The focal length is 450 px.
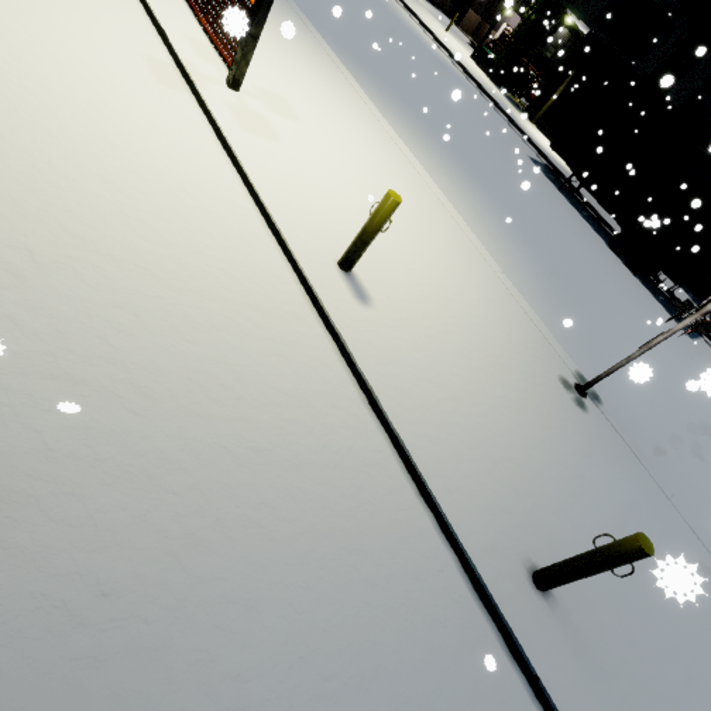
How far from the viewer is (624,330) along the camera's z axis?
1288 centimetres

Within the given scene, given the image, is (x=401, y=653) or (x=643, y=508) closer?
(x=401, y=653)

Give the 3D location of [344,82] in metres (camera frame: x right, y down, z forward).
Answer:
(-0.25, -6.56, 11.23)

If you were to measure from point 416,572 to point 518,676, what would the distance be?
1253 millimetres

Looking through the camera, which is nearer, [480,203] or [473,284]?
[473,284]

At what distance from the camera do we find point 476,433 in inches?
212

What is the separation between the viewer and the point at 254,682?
8.96ft

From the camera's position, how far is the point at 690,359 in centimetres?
1543

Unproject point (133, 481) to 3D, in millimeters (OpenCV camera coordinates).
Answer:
(-1532, 877, 3094)

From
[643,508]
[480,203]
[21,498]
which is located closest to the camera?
[21,498]

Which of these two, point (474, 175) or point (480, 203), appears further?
point (474, 175)

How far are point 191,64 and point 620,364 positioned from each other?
8.30 metres

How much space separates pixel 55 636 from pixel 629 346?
1356 centimetres

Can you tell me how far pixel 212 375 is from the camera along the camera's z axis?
4.00 metres

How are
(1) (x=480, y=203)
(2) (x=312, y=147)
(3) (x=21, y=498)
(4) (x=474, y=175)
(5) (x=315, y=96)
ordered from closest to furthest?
(3) (x=21, y=498)
(2) (x=312, y=147)
(5) (x=315, y=96)
(1) (x=480, y=203)
(4) (x=474, y=175)

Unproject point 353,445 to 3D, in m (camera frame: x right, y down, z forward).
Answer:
(-0.02, 0.89, 4.40)

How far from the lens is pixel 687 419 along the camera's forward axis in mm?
11233

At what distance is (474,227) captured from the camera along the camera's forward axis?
11.0 metres

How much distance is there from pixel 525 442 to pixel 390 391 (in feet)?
7.22

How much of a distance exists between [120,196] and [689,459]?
1149 centimetres

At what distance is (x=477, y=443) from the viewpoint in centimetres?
528

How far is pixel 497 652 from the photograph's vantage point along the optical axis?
12.6 ft

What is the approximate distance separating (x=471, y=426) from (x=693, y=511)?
19.3ft
